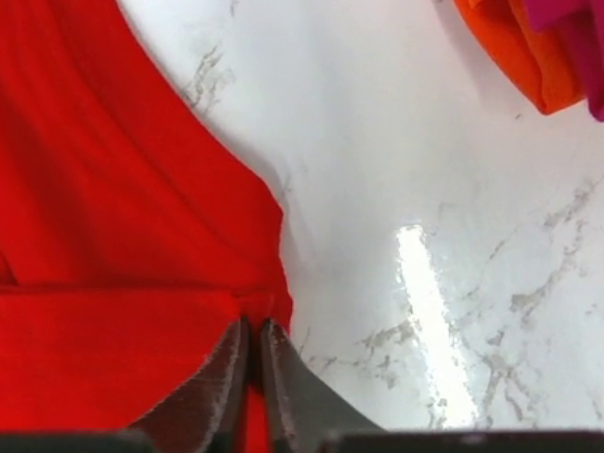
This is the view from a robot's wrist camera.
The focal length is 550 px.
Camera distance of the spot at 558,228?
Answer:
Close to 6.2 inches.
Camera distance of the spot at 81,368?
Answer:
Close to 6.4 inches.
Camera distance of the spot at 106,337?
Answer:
Close to 6.3 inches.
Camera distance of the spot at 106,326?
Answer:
Close to 6.3 inches.
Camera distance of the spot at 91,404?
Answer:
Close to 6.4 inches.
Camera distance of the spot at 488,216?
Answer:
Close to 6.2 inches.
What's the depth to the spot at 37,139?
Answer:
6.2 inches.
